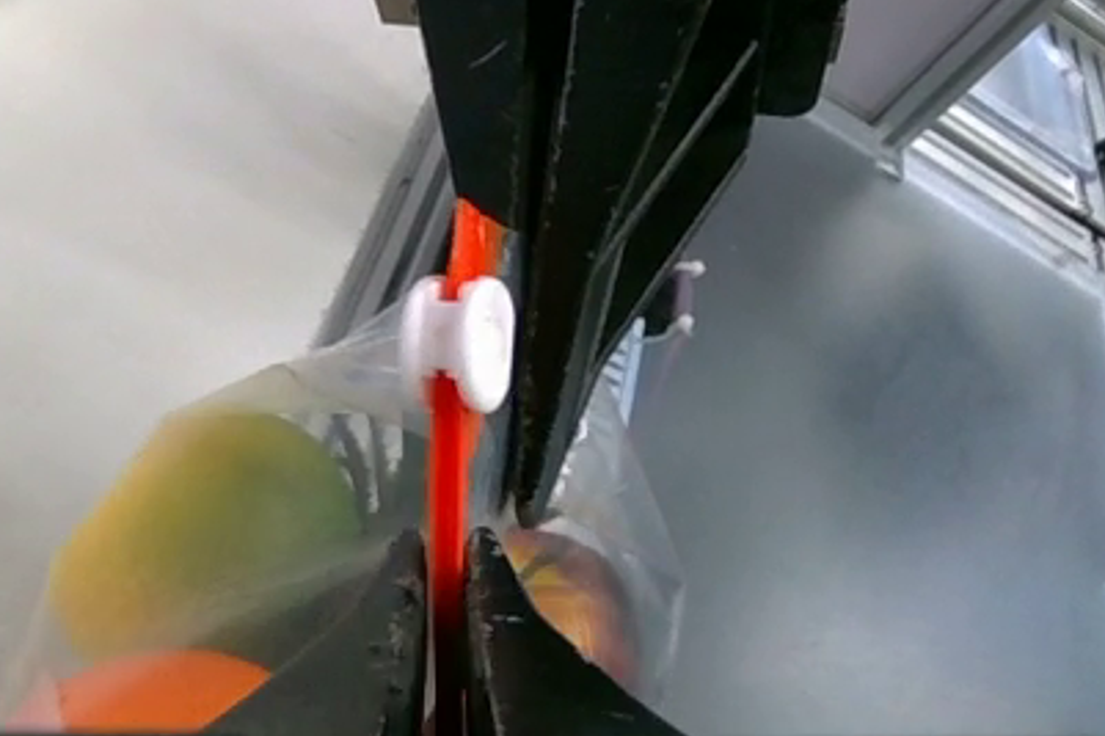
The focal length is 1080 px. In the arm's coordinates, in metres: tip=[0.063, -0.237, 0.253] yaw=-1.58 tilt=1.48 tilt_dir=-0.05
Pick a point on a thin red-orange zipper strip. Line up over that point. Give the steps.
Thin red-orange zipper strip: at (450, 447)
Where the gripper would land: (442, 550)
Gap right in the picture ≈ -0.006 m
Gap up in the picture ≈ 0.005 m
Picture right, in the arm's axes = (cos(yaw), sin(yaw)) = (cos(-1.58), sin(-1.58)) = (-0.009, -1.000)
Picture up, in the arm's axes = (-sin(yaw), cos(yaw)) = (1.000, -0.009)
Move = gap right × picture right + gap up × picture up = -0.006 × (-0.009, -1.000) + 0.005 × (1.000, -0.009) = (0.005, 0.006) m
New position = tip + move = (0.063, -0.237) + (0.005, 0.006) = (0.068, -0.231) m
Distance to move = √(0.005² + 0.006²) = 0.008 m
Lined up before the move (within 0.02 m)? 0.008 < 0.02, so yes
